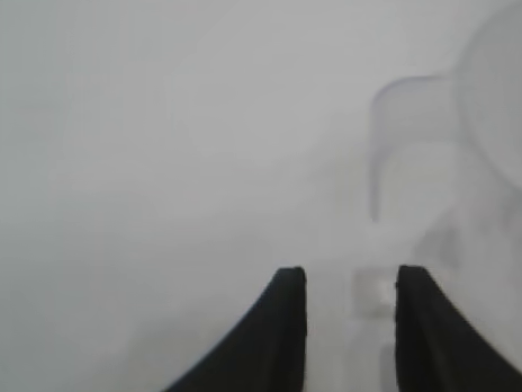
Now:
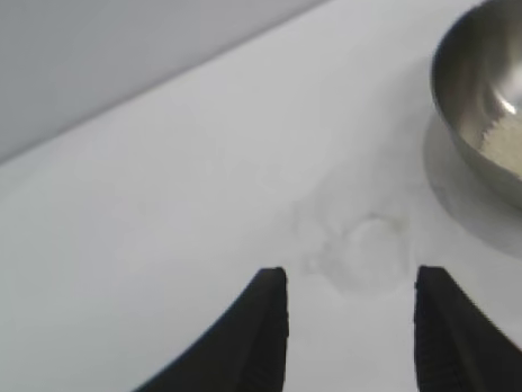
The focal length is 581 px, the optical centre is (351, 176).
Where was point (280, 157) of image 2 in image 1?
[370, 73]
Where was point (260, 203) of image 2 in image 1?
[320, 149]
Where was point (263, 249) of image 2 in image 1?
[316, 244]
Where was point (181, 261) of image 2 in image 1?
[134, 243]
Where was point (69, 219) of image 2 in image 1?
out of view
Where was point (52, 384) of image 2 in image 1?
out of view
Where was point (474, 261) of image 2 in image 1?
out of view
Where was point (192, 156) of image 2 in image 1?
[205, 53]
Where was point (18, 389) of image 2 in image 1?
out of view
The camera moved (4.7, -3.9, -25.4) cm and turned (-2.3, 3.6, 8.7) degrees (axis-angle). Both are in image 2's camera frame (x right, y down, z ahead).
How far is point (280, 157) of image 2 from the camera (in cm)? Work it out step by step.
Match in image 1: (370, 73)
Lens distortion: small
With the camera's turn undone = (370, 73) rotated by (2.3, -3.6, -8.7) degrees = (316, 50)
Disparity in y = 50 - 157 = -107 px
Pixels from centre = 50 - 176 = -126 px
Depth = (focal length · move down - pixels from centre · move ahead) / disparity = (581 · (-3.9) - (-126) · (-25.4)) / (-107) = (-2265.9 - 3200.4) / (-107) = -5466.3 / (-107) = 51.1 cm
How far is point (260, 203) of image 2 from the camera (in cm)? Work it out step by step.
Match in image 1: (320, 149)
Lens distortion: small
With the camera's turn undone = (320, 149) rotated by (2.3, -3.6, -8.7) degrees = (278, 133)
Disparity in y = 133 - 203 = -70 px
Pixels from centre = 133 - 176 = -43 px
Depth = (focal length · move down - pixels from centre · move ahead) / disparity = (581 · (-3.9) - (-43) · (-25.4)) / (-70) = (-2265.9 - 1092.2) / (-70) = -3358.1 / (-70) = 48.0 cm
